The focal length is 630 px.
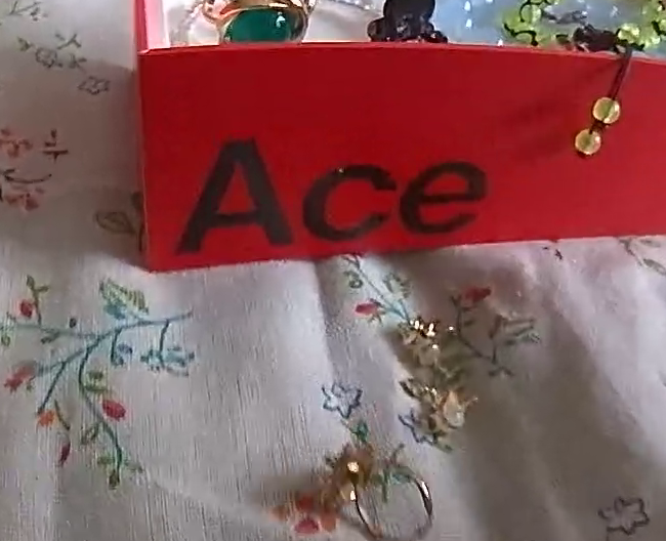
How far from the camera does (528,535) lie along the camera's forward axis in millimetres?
135

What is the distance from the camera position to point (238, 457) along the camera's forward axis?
0.460 ft

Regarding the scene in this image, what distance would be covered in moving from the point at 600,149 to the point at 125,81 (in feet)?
0.462

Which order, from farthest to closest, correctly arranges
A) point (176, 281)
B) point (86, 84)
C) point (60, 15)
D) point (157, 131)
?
1. point (60, 15)
2. point (86, 84)
3. point (176, 281)
4. point (157, 131)

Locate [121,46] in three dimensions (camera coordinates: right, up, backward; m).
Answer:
(-0.070, 0.075, -0.236)

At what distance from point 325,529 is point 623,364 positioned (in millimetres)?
81

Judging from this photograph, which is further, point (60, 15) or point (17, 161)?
point (60, 15)

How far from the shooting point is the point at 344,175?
0.167 metres

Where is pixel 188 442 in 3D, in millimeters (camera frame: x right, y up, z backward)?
(-28, -32, -141)

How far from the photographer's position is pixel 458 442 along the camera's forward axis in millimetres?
152

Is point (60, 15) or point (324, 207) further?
point (60, 15)

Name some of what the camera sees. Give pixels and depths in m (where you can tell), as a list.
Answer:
- yellow-green bead bracelet (593, 10)
- red box (466, 163): 0.172 m
- green stone (263, 18): 0.171 m
- flower (377, 491): 0.140 m

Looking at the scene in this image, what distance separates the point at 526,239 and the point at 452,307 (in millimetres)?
34

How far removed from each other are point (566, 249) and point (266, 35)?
9.5 cm

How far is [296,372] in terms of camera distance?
0.520ft

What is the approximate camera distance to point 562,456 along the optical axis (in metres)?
0.146

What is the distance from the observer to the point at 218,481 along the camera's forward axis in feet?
0.443

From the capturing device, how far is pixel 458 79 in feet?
0.505
